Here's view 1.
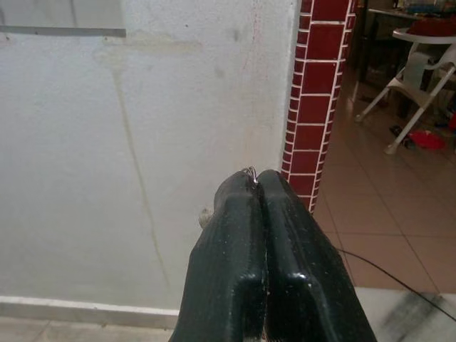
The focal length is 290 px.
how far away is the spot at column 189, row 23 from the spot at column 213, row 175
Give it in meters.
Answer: 0.29 m
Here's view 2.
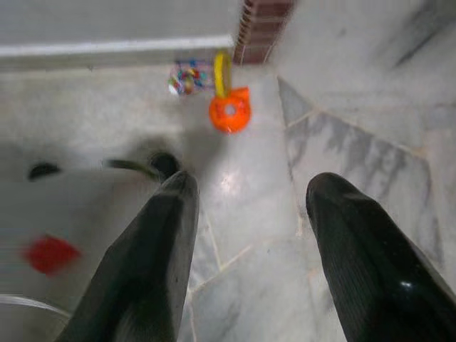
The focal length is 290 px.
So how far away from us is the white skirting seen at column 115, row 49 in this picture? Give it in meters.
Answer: 0.53 m
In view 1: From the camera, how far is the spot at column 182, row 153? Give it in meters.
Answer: 0.59 m
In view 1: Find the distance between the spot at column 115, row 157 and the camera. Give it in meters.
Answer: 0.61 m
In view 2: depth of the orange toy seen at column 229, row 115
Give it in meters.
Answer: 0.61 m
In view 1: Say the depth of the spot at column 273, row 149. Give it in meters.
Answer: 0.57 m
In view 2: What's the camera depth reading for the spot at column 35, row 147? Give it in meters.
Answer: 0.62 m
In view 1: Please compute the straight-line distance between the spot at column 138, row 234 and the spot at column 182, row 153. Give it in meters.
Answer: 0.28 m
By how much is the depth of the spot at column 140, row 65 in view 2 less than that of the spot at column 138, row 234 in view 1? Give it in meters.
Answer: 0.13 m
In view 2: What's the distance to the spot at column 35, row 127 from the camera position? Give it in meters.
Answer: 0.62 m
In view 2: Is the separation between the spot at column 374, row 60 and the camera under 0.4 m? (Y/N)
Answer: N
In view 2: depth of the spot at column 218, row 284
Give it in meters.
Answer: 0.66 m
